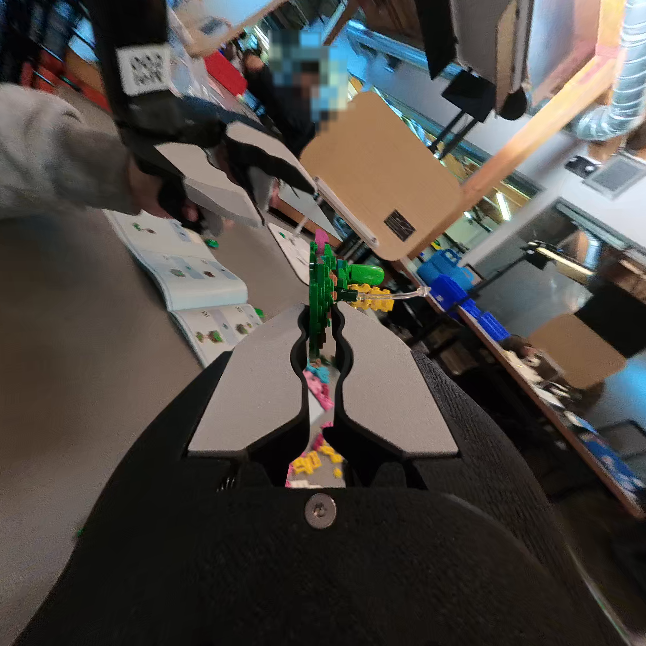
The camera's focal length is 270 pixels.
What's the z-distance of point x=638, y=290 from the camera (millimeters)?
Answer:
Roughly 3247 mm.
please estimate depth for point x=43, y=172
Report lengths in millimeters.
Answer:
Roughly 208 mm.
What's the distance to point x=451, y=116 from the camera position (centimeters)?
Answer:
Roughly 418.2 cm.
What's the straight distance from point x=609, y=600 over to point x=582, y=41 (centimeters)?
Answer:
Roughly 497.8 cm.
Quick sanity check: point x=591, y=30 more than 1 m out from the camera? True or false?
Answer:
True.
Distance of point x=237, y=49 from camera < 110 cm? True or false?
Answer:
False.
